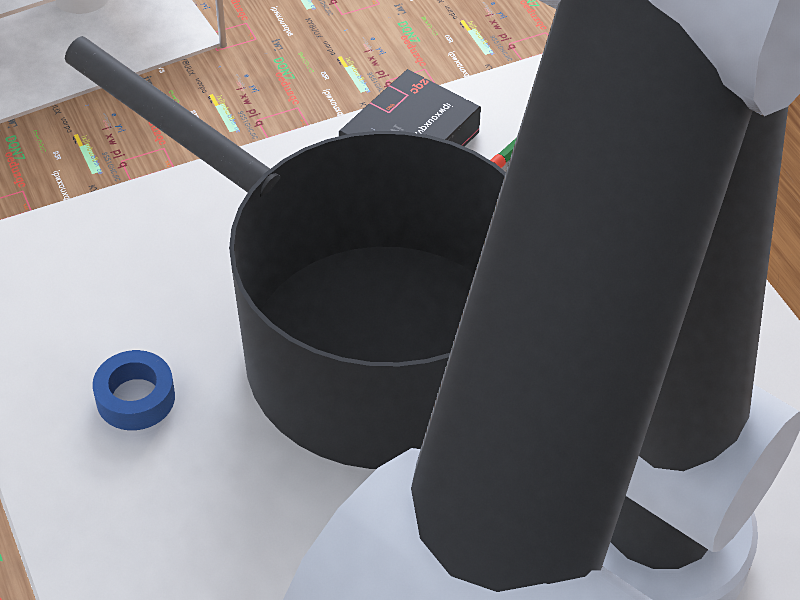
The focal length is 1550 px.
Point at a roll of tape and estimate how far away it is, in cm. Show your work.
Pixel: (140, 408)
Edge pixels: (94, 396), (173, 383)
Apparent span = sqrt((173 - 94)**2 + (396 - 383)**2) = 80 px
True span ~ 5.2 cm
Distance = focal length * true span / apparent span = 1550 * 5.2 / 80 = 100.8 cm
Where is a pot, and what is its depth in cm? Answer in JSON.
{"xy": [339, 269], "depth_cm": 111.5}
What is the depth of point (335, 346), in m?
1.070
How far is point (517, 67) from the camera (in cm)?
126.1
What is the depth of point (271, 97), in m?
2.259
